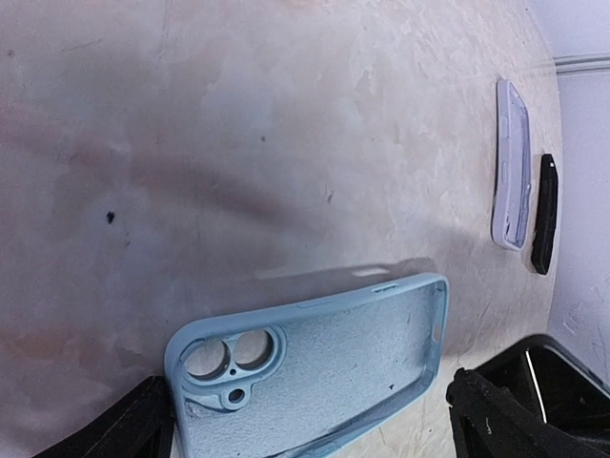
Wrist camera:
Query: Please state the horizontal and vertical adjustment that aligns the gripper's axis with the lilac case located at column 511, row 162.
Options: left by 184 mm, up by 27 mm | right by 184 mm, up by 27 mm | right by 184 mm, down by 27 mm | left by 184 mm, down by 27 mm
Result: right by 184 mm, up by 27 mm
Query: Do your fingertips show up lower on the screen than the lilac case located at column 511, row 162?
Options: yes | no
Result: yes
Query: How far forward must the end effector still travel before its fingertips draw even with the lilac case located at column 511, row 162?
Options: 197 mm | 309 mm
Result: 197 mm
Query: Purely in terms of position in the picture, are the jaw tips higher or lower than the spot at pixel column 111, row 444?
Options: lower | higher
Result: higher
